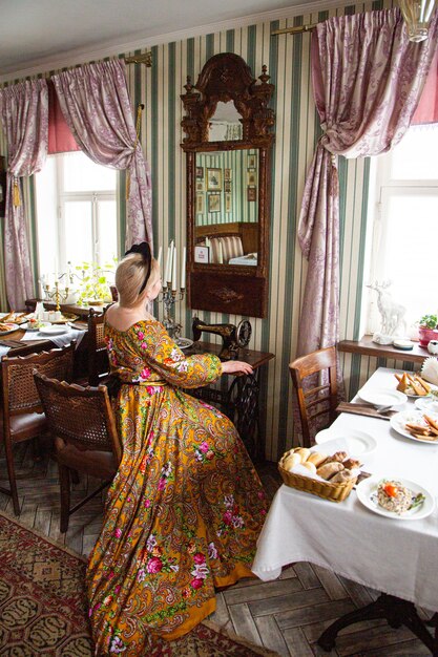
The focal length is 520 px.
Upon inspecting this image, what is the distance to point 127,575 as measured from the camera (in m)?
2.03

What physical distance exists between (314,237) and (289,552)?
5.85 ft

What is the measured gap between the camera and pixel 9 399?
8.24 ft

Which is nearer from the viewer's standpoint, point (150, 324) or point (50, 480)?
point (150, 324)

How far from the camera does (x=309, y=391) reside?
2422 mm

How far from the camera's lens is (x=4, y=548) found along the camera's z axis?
2.42 metres

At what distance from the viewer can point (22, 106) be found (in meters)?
3.99

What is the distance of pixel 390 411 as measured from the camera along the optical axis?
210 centimetres

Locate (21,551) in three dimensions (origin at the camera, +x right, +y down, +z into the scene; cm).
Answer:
(-91, 103, 240)

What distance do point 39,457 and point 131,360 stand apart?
1430mm

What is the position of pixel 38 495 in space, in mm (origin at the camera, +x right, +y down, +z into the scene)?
(-998, 926, 2887)

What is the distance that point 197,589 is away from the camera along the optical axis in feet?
6.81

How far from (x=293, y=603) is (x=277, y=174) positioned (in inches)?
86.5

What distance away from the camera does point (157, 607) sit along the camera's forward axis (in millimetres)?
1981

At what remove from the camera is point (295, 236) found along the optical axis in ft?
9.92

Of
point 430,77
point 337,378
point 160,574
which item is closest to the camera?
point 160,574

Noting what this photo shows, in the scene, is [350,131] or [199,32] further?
[199,32]

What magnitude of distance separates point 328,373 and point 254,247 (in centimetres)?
88

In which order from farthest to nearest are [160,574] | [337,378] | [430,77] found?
1. [337,378]
2. [430,77]
3. [160,574]

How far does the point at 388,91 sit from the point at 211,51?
1195 millimetres

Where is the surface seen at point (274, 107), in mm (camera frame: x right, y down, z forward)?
(315, -1252, 2959)

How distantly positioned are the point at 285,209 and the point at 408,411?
145 cm
